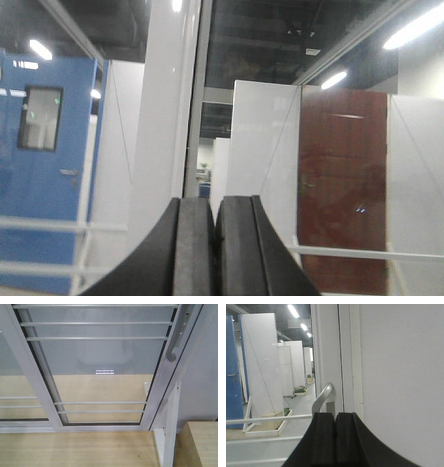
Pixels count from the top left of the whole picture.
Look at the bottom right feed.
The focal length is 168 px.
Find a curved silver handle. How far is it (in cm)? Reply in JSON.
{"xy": [324, 395], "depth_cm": 48.4}
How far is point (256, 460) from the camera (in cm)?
53.3
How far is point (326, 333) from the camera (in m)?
0.489
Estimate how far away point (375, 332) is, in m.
0.506
